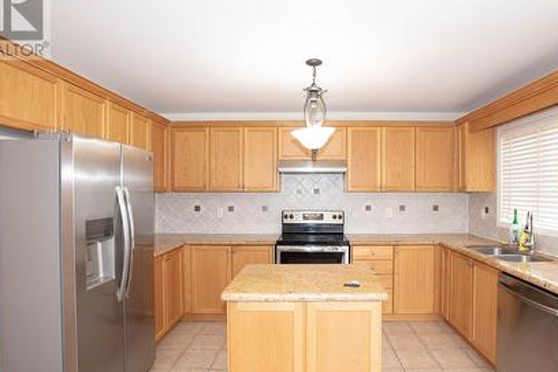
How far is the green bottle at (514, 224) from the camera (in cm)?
342.4
